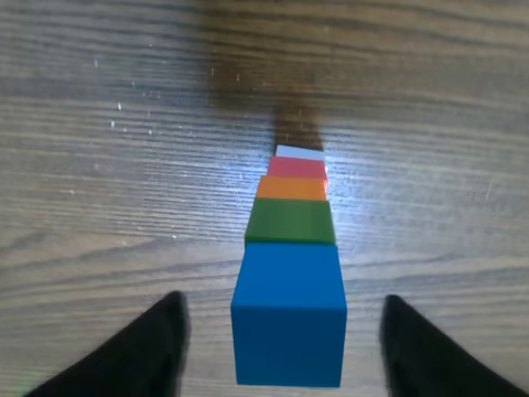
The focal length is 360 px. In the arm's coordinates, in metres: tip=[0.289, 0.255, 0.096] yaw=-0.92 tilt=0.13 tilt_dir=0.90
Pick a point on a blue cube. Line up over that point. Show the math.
Blue cube: pixel (288, 307)
Spot straight below the gripper: (283, 313)
Error right in the picture: about 0.001 m
Error up in the picture: about 0.016 m
Picture right, in the arm's axes = (cos(yaw), sin(yaw)) = (cos(-0.92), sin(-0.92)) = (0.606, -0.796)
Picture up, in the arm's axes = (-sin(yaw), cos(yaw)) = (0.796, 0.606)
Move = error right * picture right + error up * picture up = 0.001 * (0.606, -0.796) + 0.016 * (0.796, 0.606) = (0.013, 0.009) m
Target = tip + move = (0.289, 0.255) + (0.013, 0.009) = (0.302, 0.264) m
Distance to move = sqrt(0.013^2 + 0.009^2) = 0.016 m
Lined up to begin with (within 0.02 m)? 0.016 < 0.02, so yes
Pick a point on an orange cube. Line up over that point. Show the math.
Orange cube: pixel (282, 188)
Spot straight below the gripper: (283, 313)
Error right in the picture: about -0.003 m
Error up in the picture: about 0.021 m
Picture right, in the arm's axes = (cos(yaw), sin(yaw)) = (cos(-0.92), sin(-0.92)) = (0.606, -0.796)
Picture up, in the arm's axes = (-sin(yaw), cos(yaw)) = (0.796, 0.606)
Move = error right * picture right + error up * picture up = -0.003 * (0.606, -0.796) + 0.021 * (0.796, 0.606) = (0.015, 0.015) m
Target = tip + move = (0.289, 0.255) + (0.015, 0.015) = (0.304, 0.270) m
Distance to move = sqrt(0.015^2 + 0.015^2) = 0.021 m
Lined up to begin with (within 0.02 m)? 0.021 >= 0.02, so no
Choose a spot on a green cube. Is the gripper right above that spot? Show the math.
Green cube: pixel (288, 221)
Spot straight below the gripper: (283, 313)
Error right in the picture: about 0.000 m
Error up in the picture: about 0.019 m
Picture right, in the arm's axes = (cos(yaw), sin(yaw)) = (cos(-0.92), sin(-0.92)) = (0.606, -0.796)
Picture up, in the arm's axes = (-sin(yaw), cos(yaw)) = (0.796, 0.606)
Move = error right * picture right + error up * picture up = 0.000 * (0.606, -0.796) + 0.019 * (0.796, 0.606) = (0.015, 0.012) m
Target = tip + move = (0.289, 0.255) + (0.015, 0.012) = (0.304, 0.267) m
Distance to move = sqrt(0.015^2 + 0.012^2) = 0.019 m
Lined up (within 0.02 m)? 0.019 < 0.02, so yes
